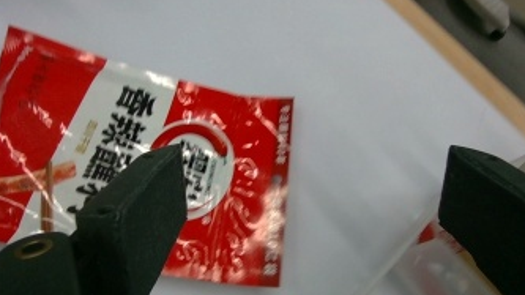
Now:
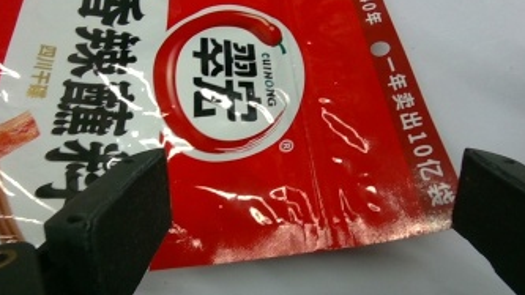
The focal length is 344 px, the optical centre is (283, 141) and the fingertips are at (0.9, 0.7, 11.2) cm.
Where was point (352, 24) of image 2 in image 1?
[267, 159]
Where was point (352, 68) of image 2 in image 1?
[257, 186]
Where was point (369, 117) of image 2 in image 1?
[254, 217]
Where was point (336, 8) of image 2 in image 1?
[263, 146]
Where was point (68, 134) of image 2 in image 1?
[90, 179]
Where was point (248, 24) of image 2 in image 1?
[210, 138]
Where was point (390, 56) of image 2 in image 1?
[279, 185]
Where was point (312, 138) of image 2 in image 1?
[221, 219]
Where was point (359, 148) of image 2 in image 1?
[242, 232]
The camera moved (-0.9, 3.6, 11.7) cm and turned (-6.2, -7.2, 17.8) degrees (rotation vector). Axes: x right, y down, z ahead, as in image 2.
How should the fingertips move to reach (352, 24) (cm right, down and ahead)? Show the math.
Same point in image 1: (267, 159)
Lens distortion: small
Corrected for the turn = (267, 159) rotated by (6.2, 7.2, -17.8) degrees = (310, 120)
Disparity in y = 120 - 24 = 96 px
Pixels from centre = 120 - 141 = -21 px
Depth = (focal length × move down - pixels from centre × move ahead) / disparity = (344 × 3.6 - (-21) × 11.7) / 96 = (1238.4 - (-245.7)) / 96 = 1484.1 / 96 = 15.5 cm
Right of the camera = (x - centre x) × depth / focal length = (352 - 283) × 15.5 / 344 = 3.1 cm
Down from the camera = (y - centre y) × depth / focal length = (24 - 141) × 15.5 / 344 = -5.3 cm
Offset = (right, down, depth) - fingertips = (3.1, -5.3, 15.5) - (0.9, 0.7, 11.2) = (2.2, -6.0, 4.3) cm
Is that point where the fingertips would close? no
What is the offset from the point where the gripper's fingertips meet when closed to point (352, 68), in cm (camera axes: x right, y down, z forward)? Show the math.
Same point in image 1: (257, 186)
Lens distortion: small
Corrected for the turn = (257, 186) rotated by (6.2, 7.2, -17.8) degrees = (309, 148)
Disparity in y = 148 - 68 = 80 px
Pixels from centre = 148 - 141 = 7 px
Depth = (focal length × move down - pixels from centre × move ahead) / disparity = (344 × 3.6 - 7 × 11.7) / 80 = (1238.4 - 81.9) / 80 = 1156.5 / 80 = 14.5 cm
Right of the camera = (x - centre x) × depth / focal length = (352 - 283) × 14.5 / 344 = 2.9 cm
Down from the camera = (y - centre y) × depth / focal length = (68 - 141) × 14.5 / 344 = -3.1 cm
Offset = (right, down, depth) - fingertips = (2.9, -3.1, 14.5) - (0.9, 0.7, 11.2) = (2.0, -3.8, 3.3) cm
Is that point where the fingertips would close? no
